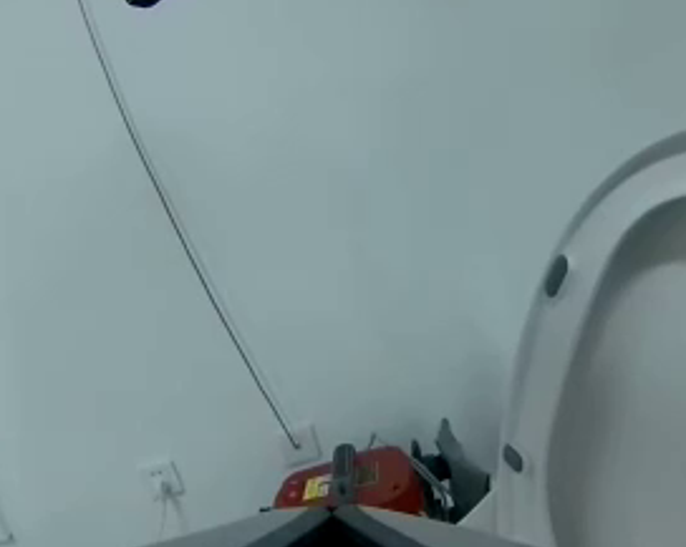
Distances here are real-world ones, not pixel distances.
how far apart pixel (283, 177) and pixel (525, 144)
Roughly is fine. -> 50 cm
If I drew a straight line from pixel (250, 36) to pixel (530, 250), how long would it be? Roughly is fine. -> 76 cm
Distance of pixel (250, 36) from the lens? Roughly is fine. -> 79 cm
